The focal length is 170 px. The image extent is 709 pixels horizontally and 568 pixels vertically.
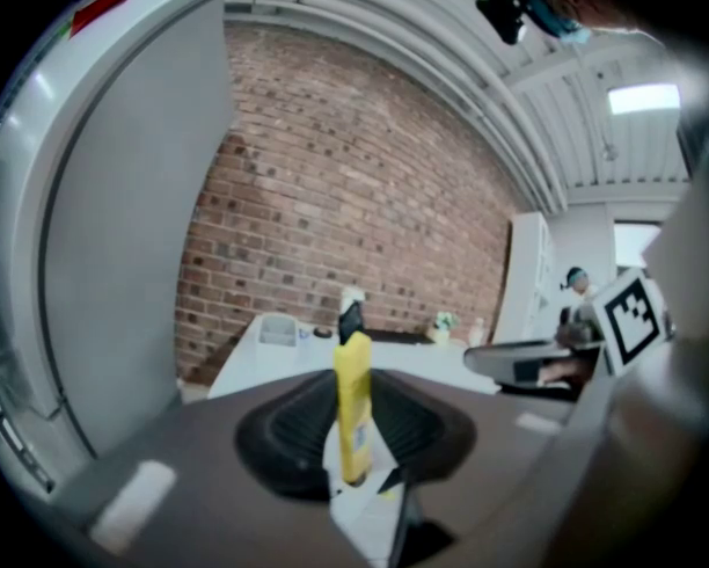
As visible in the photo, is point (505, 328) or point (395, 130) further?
point (505, 328)

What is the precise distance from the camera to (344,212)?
717 millimetres

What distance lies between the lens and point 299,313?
693 mm

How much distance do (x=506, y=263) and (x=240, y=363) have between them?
78.23 inches

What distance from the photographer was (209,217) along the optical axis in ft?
1.694

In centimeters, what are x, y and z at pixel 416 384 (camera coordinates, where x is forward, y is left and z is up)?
(7.3, -2.9, -4.7)

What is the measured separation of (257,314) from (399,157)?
1.017 m

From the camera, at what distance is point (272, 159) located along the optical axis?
57.5 centimetres

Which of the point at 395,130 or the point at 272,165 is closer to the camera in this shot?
the point at 272,165

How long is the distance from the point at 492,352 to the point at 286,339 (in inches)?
15.32

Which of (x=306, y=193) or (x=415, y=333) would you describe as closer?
(x=306, y=193)

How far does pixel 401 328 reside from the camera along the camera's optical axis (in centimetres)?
90.5

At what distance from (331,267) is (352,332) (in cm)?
63.6

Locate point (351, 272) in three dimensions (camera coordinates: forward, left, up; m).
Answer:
(0.761, 0.013, 0.048)

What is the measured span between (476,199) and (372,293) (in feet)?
3.567

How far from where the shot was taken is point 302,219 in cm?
65.5

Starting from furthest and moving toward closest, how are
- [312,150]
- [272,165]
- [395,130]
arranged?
[395,130] → [312,150] → [272,165]

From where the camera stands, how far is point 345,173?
0.697 meters

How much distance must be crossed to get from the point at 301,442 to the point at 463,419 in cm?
6.8

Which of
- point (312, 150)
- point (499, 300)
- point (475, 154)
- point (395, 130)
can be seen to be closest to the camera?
point (312, 150)

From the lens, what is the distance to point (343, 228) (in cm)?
72.4

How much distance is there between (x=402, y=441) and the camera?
6.7 centimetres

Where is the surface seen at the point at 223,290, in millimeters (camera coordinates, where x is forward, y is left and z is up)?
(569, 500, -25)
